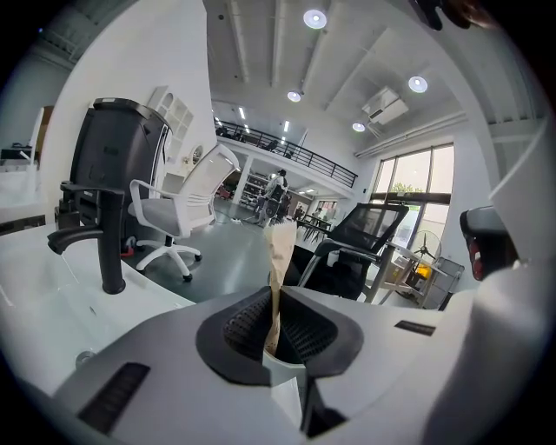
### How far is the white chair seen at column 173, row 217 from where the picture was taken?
0.56 m.

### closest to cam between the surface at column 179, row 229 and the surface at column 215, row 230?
The surface at column 179, row 229.

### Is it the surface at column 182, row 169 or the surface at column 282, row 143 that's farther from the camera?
The surface at column 282, row 143.

